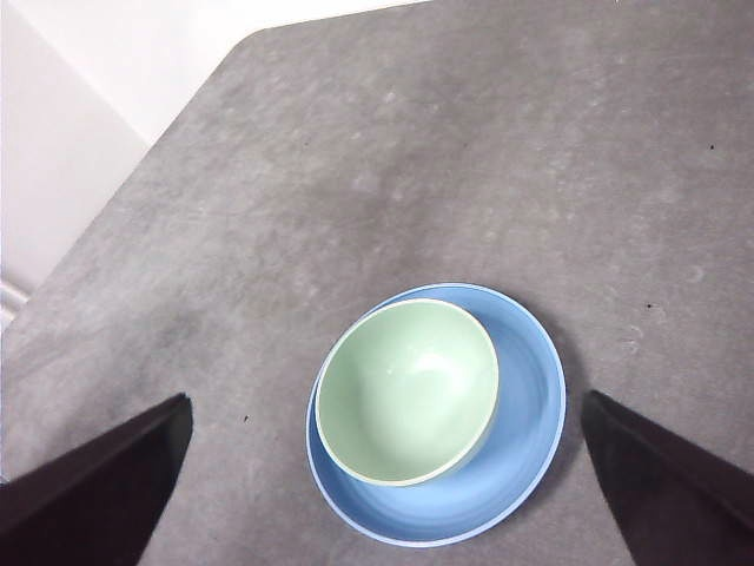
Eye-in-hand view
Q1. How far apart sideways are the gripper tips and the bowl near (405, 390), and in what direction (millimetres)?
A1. Right 15 millimetres.

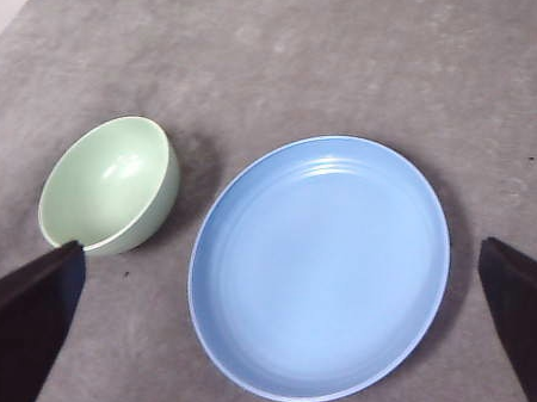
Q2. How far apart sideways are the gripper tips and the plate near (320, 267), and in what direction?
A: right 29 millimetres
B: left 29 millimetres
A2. A: right 29 millimetres

